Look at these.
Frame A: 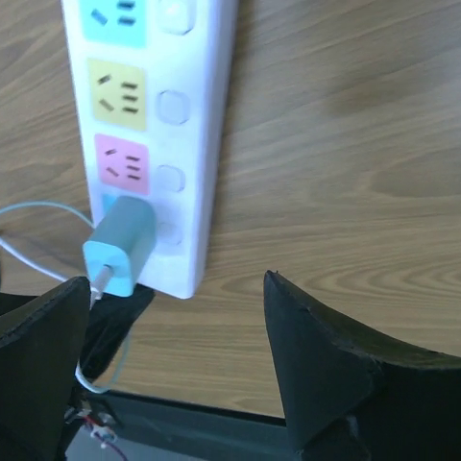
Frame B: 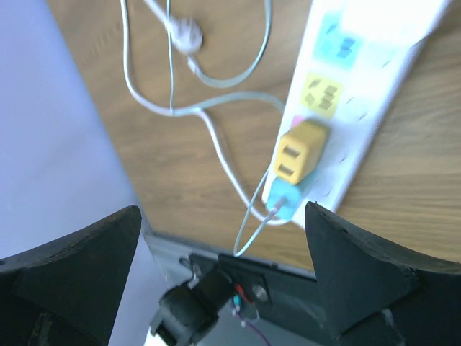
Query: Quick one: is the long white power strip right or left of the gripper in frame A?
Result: left
